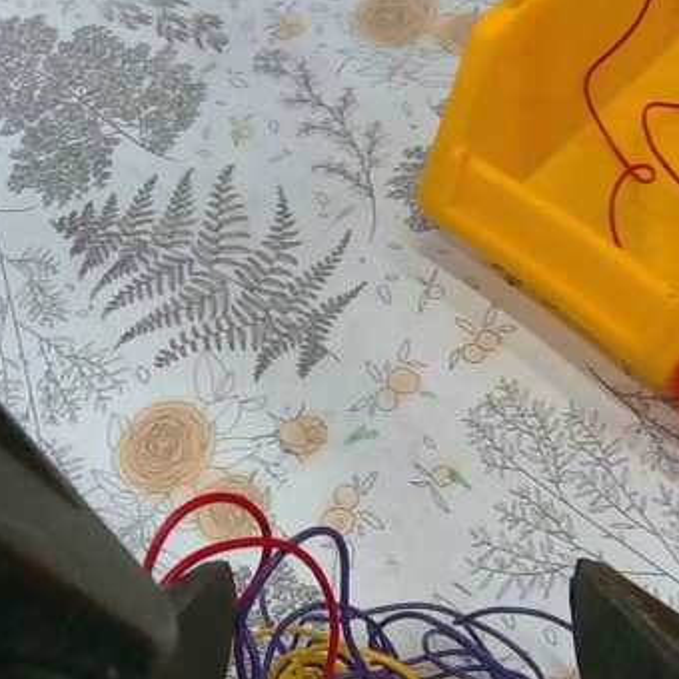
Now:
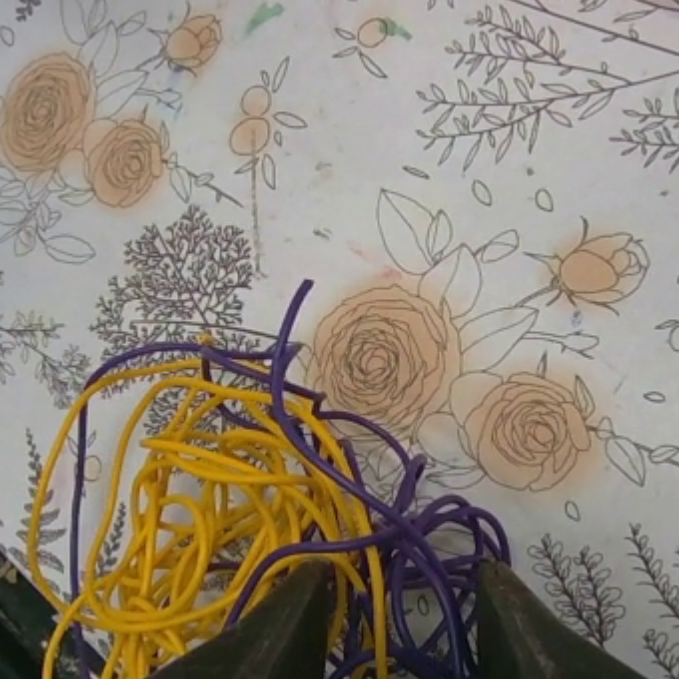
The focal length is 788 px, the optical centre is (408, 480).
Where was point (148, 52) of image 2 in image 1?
[264, 430]
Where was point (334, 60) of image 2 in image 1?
[411, 487]
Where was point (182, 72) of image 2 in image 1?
[290, 455]
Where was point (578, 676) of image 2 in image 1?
on the gripper
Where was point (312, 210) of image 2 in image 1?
[379, 593]
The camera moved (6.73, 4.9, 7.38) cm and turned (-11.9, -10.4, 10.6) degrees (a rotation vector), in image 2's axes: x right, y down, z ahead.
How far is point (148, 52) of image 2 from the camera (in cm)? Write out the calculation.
Match in image 1: (264, 430)
Lens distortion: small
Without the rotation = (264, 430) rotated by (11.9, 10.4, -10.6) degrees = (384, 279)
Shift in x = 384 − 148 = 236 px
Pixels from centre = 384 − 408 = -24 px
Depth = (focal length × move right − pixels from centre × move ahead) ÷ shift = (788 × 6.73 − (-24) × 7.38) ÷ 236 = (5303.24 − (-177.12)) ÷ 236 = 5480.36 ÷ 236 = 23.2 cm
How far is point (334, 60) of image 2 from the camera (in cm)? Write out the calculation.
Match in image 1: (411, 487)
Lens distortion: small
Without the rotation = (411, 487) rotated by (11.9, 10.4, -10.6) degrees = (543, 306)
Shift in y = 306 − 60 = 246 px
Pixels from centre = 306 − 480 = -174 px
Depth = (focal length × move down − pixels from centre × move ahead) ÷ shift = (788 × 4.9 − (-174) × 7.38) ÷ 246 = (3861.2 − (-1284.12)) ÷ 246 = 5145.32 ÷ 246 = 20.9 cm
